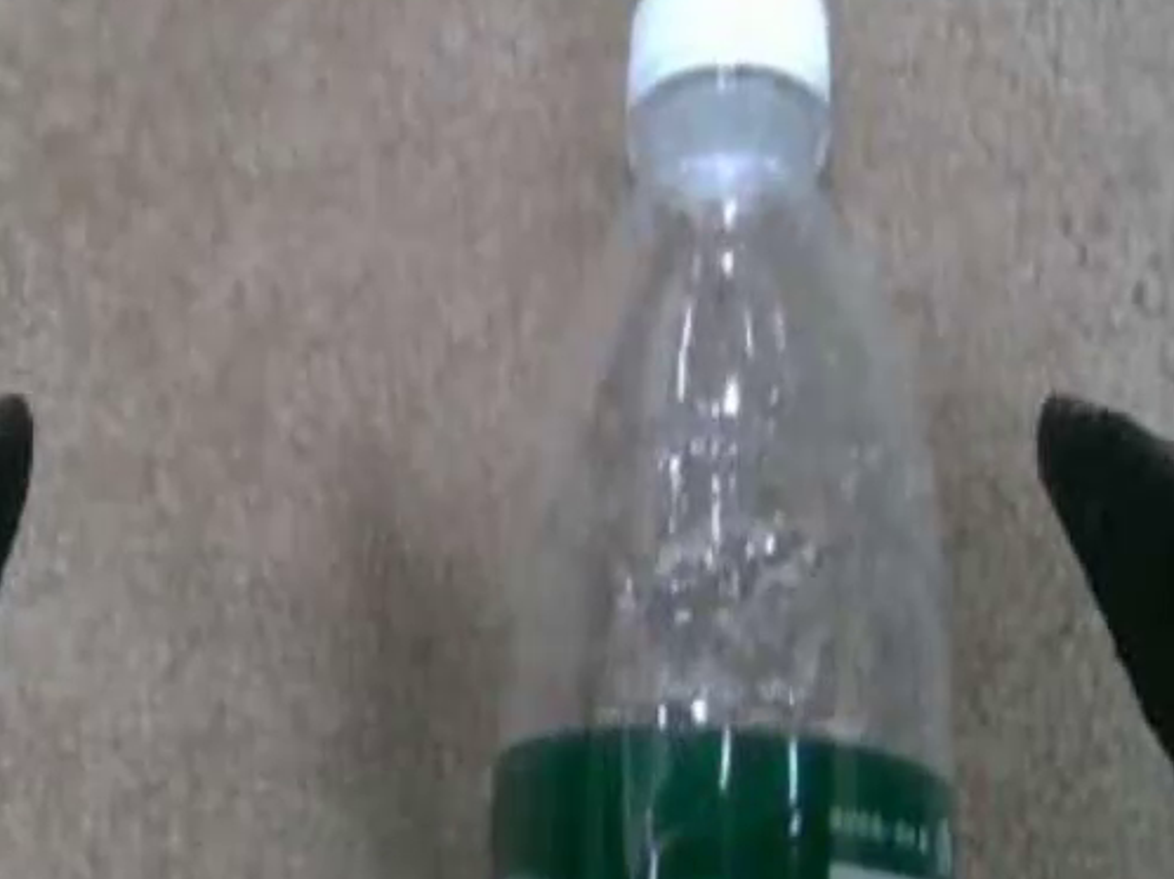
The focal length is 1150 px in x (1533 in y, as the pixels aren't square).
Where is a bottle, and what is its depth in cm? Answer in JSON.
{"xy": [724, 849], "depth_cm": 12.2}
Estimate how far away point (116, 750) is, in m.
0.182
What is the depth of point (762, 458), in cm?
14.0
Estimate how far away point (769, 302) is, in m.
0.145
